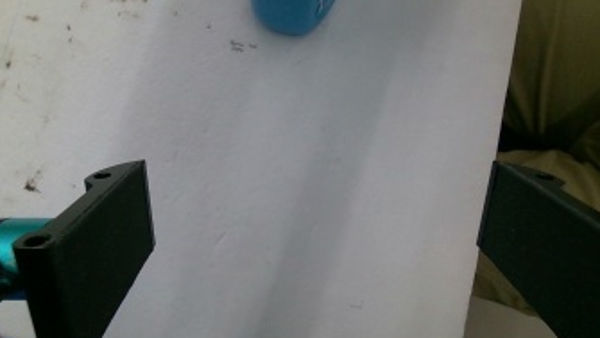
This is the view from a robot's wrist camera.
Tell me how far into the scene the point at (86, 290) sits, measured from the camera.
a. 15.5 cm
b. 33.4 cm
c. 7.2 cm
c
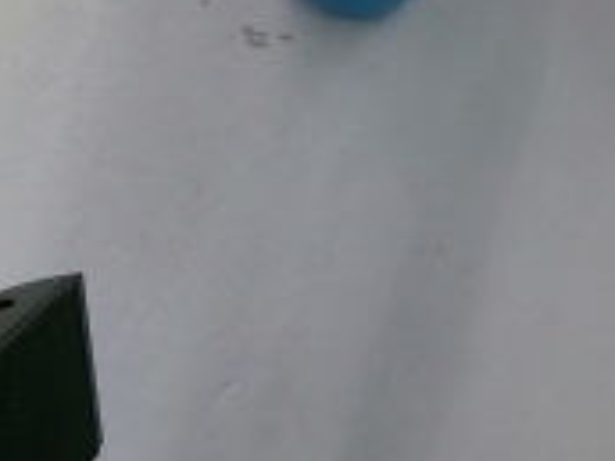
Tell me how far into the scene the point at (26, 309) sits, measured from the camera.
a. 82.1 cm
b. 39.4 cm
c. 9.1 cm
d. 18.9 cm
c
